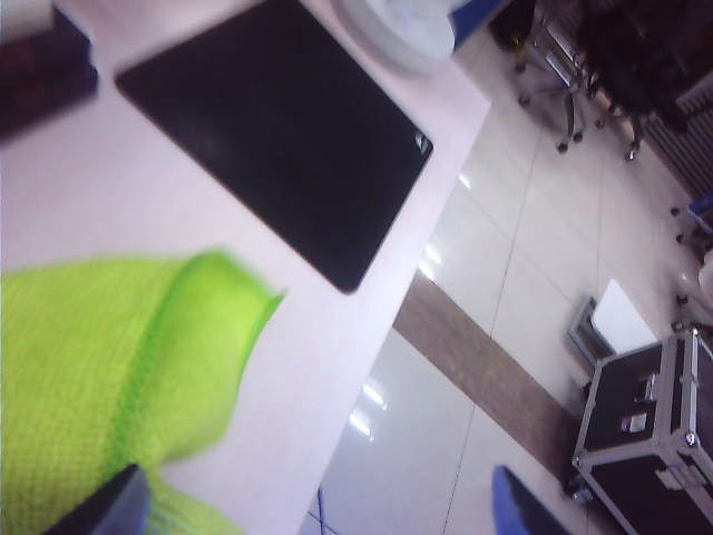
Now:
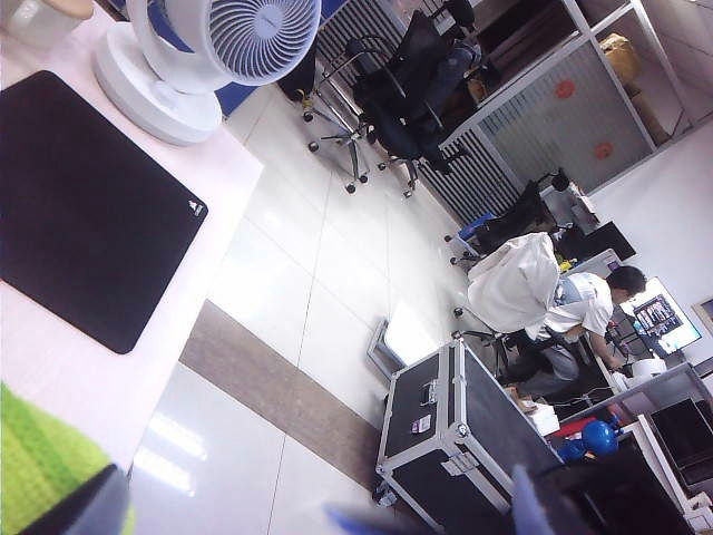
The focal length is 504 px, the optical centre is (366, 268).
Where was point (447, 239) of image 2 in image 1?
[674, 212]
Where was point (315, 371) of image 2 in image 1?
[509, 343]
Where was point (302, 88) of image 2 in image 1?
[517, 37]
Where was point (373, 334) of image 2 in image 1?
[576, 313]
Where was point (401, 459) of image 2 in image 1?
[605, 457]
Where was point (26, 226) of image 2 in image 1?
[261, 149]
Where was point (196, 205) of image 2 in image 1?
[422, 142]
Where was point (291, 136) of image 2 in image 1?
[500, 89]
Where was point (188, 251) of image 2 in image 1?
[412, 191]
